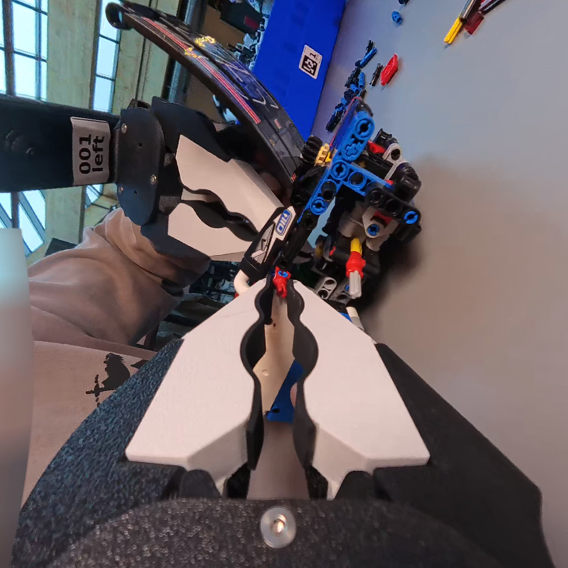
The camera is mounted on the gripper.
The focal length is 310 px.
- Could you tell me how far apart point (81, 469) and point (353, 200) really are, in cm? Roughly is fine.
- roughly 14 centimeters
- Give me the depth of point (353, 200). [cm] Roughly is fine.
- Approximately 15 centimeters.
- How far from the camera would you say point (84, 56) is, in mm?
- The camera is 4357 millimeters from point (84, 56).
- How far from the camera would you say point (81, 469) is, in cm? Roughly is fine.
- The camera is 6 centimeters from point (81, 469).
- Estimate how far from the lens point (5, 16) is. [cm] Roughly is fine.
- Approximately 432 centimeters.
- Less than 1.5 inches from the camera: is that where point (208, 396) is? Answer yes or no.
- no
